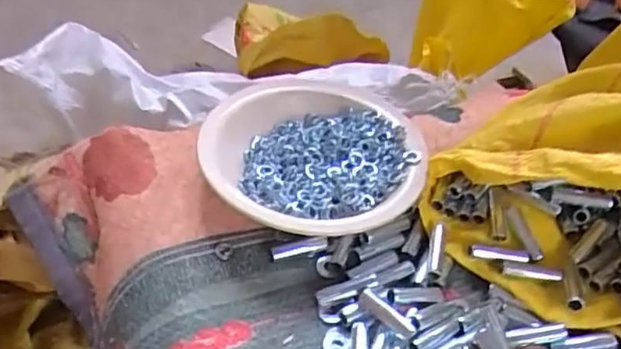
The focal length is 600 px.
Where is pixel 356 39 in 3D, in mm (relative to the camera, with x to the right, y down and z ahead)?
(85, -248, 1094)

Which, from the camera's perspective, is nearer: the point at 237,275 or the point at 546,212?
the point at 237,275

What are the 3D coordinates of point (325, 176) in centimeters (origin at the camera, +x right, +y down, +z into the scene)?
(1.1, 0.1, 44.8)

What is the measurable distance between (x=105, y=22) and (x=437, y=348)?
1141 millimetres

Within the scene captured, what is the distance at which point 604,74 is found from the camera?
17.95 inches

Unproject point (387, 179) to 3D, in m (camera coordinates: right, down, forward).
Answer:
(0.057, 0.004, 0.443)

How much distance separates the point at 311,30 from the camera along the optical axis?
107.8 cm

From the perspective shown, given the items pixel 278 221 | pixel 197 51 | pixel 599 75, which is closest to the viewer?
pixel 278 221

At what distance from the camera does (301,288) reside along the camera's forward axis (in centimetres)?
41.7

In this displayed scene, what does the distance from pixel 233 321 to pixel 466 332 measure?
0.154 m

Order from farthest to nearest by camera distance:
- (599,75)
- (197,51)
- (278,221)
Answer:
(197,51)
(599,75)
(278,221)

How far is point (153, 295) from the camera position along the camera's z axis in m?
0.396

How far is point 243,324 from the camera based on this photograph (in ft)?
1.280

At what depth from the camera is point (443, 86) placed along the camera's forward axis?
0.817 metres

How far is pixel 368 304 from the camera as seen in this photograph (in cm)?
39.7

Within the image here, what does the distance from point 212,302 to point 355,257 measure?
0.107 metres

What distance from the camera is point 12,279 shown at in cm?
65.8

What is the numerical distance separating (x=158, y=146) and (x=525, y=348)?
0.318m

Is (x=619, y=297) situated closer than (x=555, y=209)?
Yes

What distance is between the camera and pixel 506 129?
0.440 meters

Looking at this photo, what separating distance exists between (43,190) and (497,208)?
1.191ft

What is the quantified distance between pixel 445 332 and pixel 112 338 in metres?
0.222

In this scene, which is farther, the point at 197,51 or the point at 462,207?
the point at 197,51
